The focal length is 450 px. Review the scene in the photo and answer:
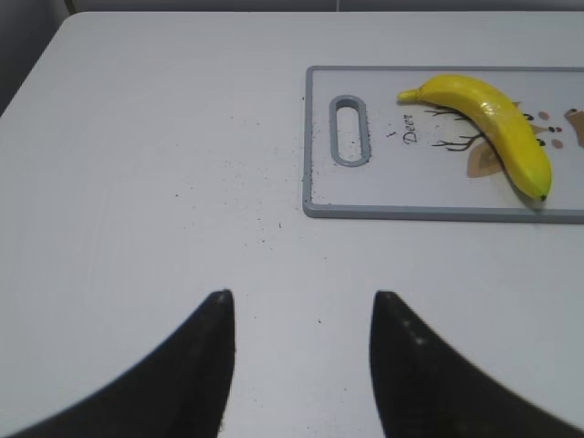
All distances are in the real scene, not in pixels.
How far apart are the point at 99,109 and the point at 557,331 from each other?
0.500 m

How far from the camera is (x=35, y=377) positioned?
319 millimetres

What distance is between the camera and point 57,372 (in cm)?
32.1

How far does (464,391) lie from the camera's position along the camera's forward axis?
7.4cm

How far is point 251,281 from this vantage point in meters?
0.363

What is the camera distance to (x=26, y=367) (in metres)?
0.324

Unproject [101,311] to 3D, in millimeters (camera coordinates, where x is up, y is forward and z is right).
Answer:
(-83, 351, -150)

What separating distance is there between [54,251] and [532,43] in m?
0.587

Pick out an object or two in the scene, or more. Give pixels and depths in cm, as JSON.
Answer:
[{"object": "board", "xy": [420, 196], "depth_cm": 41.0}]

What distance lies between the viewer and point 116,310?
1.152ft

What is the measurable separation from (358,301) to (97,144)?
0.322 metres

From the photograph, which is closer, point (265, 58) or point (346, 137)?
point (346, 137)

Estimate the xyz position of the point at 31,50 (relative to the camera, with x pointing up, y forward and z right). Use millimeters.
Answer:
(227, 662, -386)

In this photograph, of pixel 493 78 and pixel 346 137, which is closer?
pixel 346 137

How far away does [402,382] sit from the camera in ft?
0.300

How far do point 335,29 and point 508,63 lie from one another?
224mm

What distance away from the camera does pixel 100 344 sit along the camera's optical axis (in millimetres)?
334

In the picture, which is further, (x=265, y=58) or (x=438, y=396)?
(x=265, y=58)
